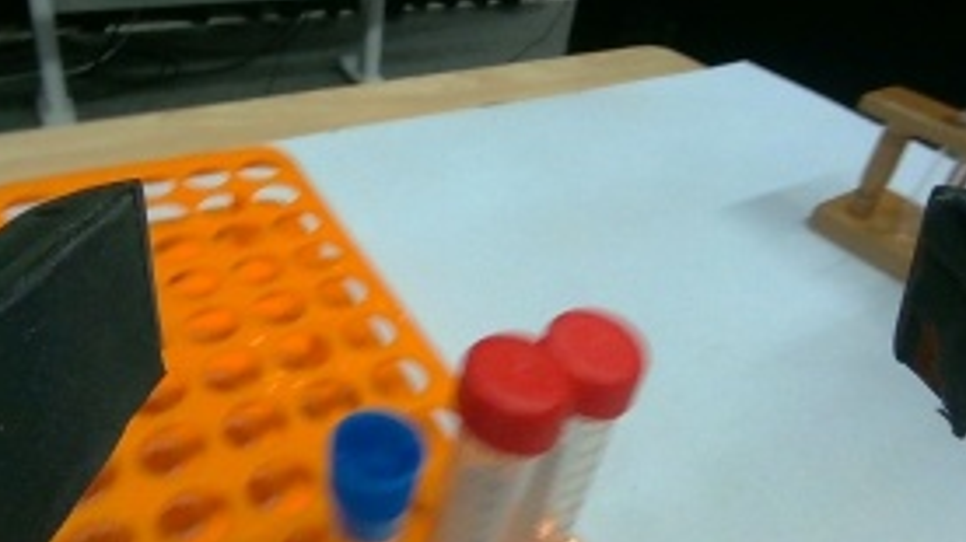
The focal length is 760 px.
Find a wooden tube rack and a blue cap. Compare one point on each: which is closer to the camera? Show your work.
Wooden tube rack: at (866, 218), depth: about 42.7 cm
Blue cap: at (376, 438), depth: about 12.9 cm
Depths: 12.9 < 42.7
Closer: blue cap
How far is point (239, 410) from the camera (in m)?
0.218
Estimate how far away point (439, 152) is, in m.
0.464
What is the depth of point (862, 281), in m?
0.399
